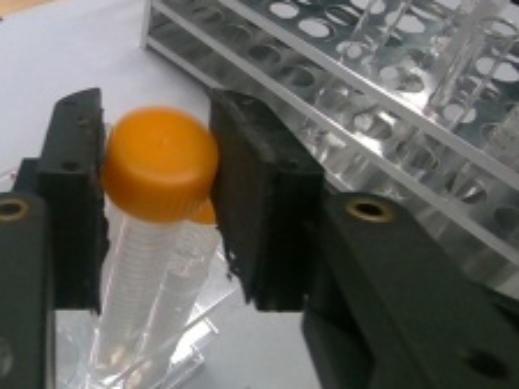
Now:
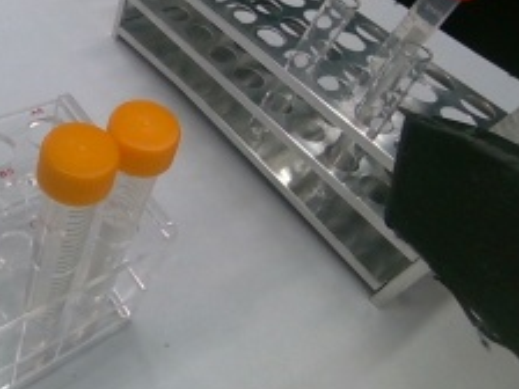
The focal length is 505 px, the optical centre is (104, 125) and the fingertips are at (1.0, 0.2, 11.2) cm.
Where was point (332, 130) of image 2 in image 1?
[401, 125]
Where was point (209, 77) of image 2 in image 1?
[251, 78]
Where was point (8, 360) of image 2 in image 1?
out of view
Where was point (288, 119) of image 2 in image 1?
[347, 116]
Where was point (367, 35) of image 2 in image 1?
[425, 14]
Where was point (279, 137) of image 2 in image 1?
[339, 137]
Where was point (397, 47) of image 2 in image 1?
[470, 25]
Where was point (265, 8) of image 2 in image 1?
out of view
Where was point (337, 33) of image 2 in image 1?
[396, 18]
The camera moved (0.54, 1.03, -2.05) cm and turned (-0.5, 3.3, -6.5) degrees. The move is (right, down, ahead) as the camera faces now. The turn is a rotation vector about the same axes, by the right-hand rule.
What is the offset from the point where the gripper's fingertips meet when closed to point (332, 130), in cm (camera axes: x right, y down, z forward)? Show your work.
In image 1: (401, 125)
Lens distortion: small
Without the rotation = (401, 125) rotated by (0.5, -3.3, 6.5) degrees = (362, 152)
Parallax in x = 362 − 332 = 30 px
Pixels from centre = 362 − 104 = 258 px
Depth = (focal length × move right − pixels from centre × move ahead) / parallax = (505 × 0.54 − 258 × (-2.05)) / 30 = (272.7 − (-528.9)) / 30 = 801.6 / 30 = 26.7 cm
Right of the camera = (x − centre x) × depth / focal length = (332 − 104) × 26.7 / 505 = 12.1 cm
Down from the camera = (y − centre y) × depth / focal length = (130 − 125) × 26.7 / 505 = 0.3 cm
Offset = (right, down, depth) − fingertips = (12.1, 0.3, 26.7) − (1.0, 0.2, 11.2) = (11.1, 0.1, 15.5) cm
Between the fingers? no
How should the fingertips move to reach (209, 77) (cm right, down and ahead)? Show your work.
In image 1: (251, 78)
Lens distortion: small
Without the rotation = (251, 78) rotated by (0.5, -3.3, 6.5) degrees = (225, 89)
Parallax in x = 225 − 209 = 16 px
Pixels from centre = 225 − 104 = 121 px
Depth = (focal length × move right − pixels from centre × move ahead) / parallax = (505 × 0.54 − 121 × (-2.05)) / 16 = (272.7 − (-248.05)) / 16 = 520.75 / 16 = 32.5 cm
Right of the camera = (x − centre x) × depth / focal length = (209 − 104) × 32.5 / 505 = 6.8 cm
Down from the camera = (y − centre y) × depth / focal length = (77 − 125) × 32.5 / 505 = -3.1 cm
Offset = (right, down, depth) − fingertips = (6.8, -3.1, 32.5) − (1.0, 0.2, 11.2) = (5.8, -3.3, 21.3) cm
Between the fingers? no
